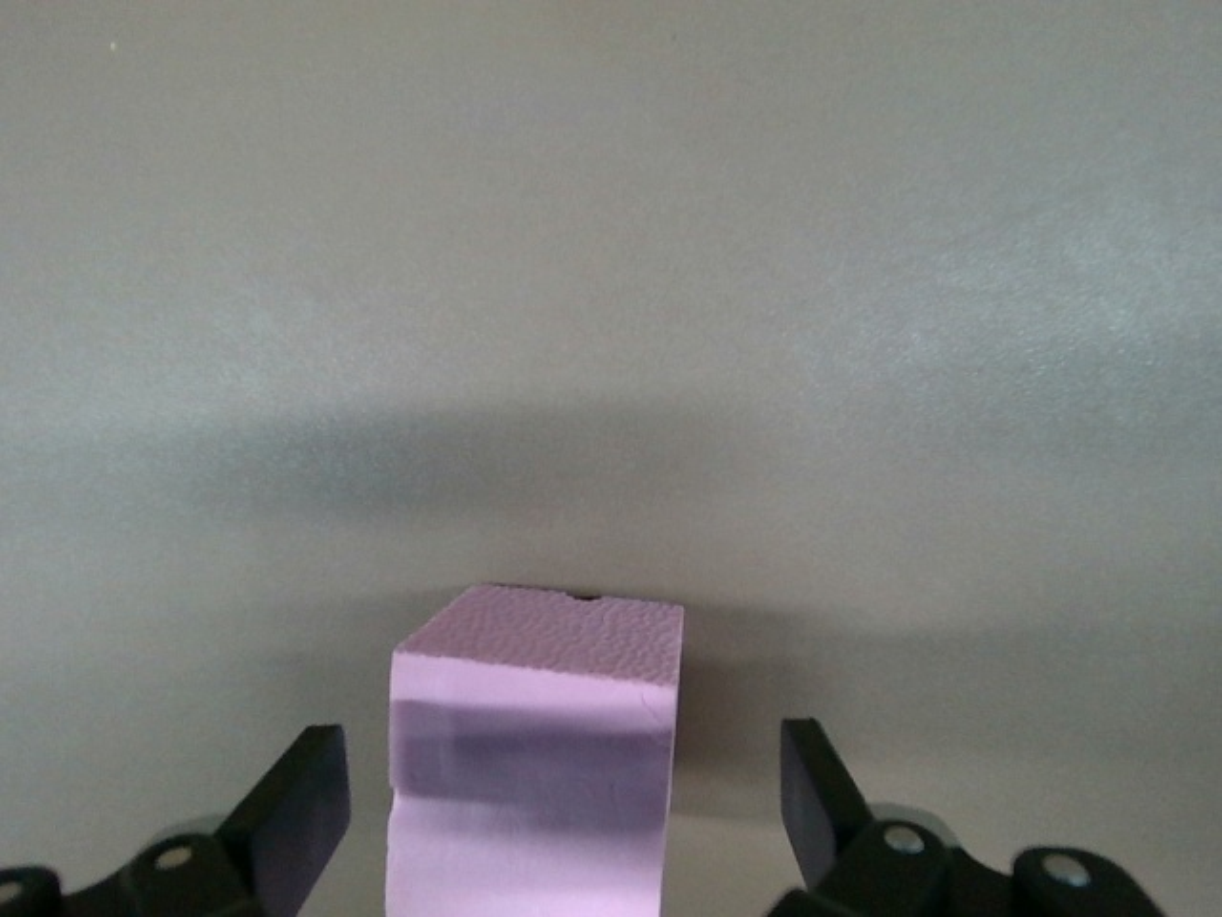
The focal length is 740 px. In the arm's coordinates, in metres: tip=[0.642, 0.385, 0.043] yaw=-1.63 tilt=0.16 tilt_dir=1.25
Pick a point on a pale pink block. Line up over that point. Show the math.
Pale pink block: at (545, 755)
Spot straight below the gripper: (566, 730)
Error right in the picture ≈ -0.001 m
Error up in the picture ≈ 0.003 m
Picture right, in the arm's axes = (cos(yaw), sin(yaw)) = (cos(-1.63), sin(-1.63)) = (-0.059, -0.998)
Picture up, in the arm's axes = (-sin(yaw), cos(yaw)) = (0.998, -0.059)
Move = error right × picture right + error up × picture up = -0.001 × (-0.059, -0.998) + 0.003 × (0.998, -0.059) = (0.003, 0.001) m
Target = tip + move = (0.642, 0.385) + (0.003, 0.001) = (0.645, 0.386) m
Length of the move = √(0.003² + 0.001²) = 0.003 m
Lined up already (within 0.02 m)? 0.003 < 0.02, so yes
